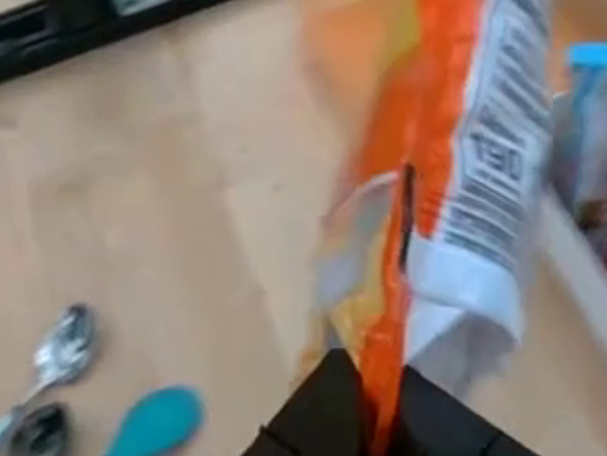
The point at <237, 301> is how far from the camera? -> About 43.1 cm.
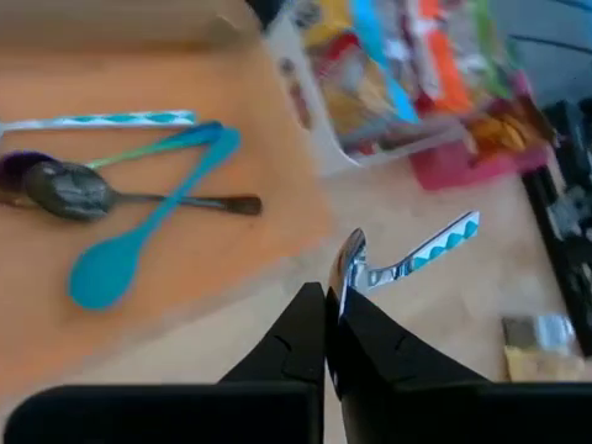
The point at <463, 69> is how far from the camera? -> About 36.0 cm.
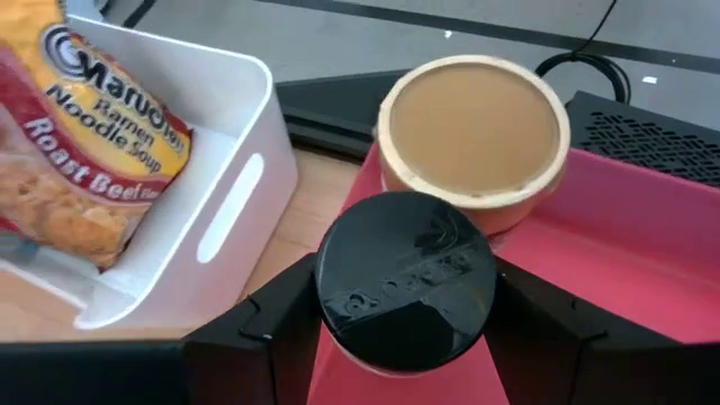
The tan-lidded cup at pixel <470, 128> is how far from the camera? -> About 11.3 cm.
